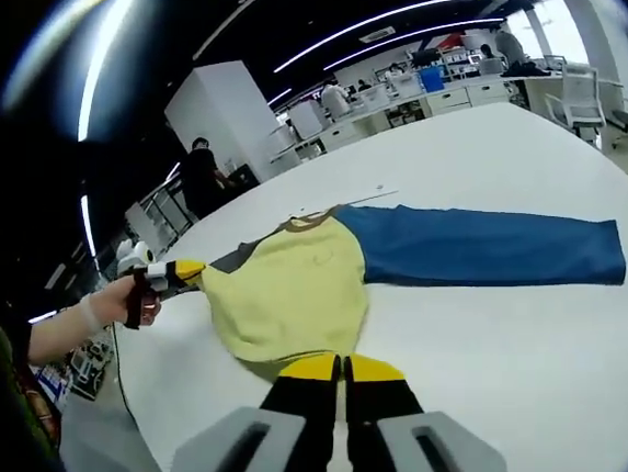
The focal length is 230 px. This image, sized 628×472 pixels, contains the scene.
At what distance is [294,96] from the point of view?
19.880 feet

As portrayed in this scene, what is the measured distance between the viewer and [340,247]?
0.33 metres

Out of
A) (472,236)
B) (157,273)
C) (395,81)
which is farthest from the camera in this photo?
(395,81)

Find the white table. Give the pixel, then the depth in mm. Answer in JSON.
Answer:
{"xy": [500, 350], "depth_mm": 111}

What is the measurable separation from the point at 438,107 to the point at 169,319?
2.35 metres

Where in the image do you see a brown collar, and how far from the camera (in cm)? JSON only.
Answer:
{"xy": [308, 221], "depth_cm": 46.6}

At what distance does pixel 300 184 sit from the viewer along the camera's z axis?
0.80m

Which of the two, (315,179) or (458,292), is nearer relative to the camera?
(458,292)

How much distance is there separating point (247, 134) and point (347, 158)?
2535 millimetres

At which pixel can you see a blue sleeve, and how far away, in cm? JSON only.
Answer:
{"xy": [478, 251], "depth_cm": 19.4}

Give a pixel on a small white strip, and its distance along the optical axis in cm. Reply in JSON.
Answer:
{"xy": [374, 194], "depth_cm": 43.0}

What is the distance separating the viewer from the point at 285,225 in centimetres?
50.4

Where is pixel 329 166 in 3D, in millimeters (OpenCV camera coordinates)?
(53, -254, 814)

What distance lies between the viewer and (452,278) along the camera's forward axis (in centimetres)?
18.9

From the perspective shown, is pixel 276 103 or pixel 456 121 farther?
pixel 276 103

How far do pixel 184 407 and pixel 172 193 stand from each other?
6982 mm

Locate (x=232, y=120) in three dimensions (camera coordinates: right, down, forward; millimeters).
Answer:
(-1098, -1521, 2644)

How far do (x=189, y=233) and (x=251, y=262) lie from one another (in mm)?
1432

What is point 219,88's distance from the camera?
8.210 ft

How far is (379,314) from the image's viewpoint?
0.682 feet

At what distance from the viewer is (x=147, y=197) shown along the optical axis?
210.29 inches
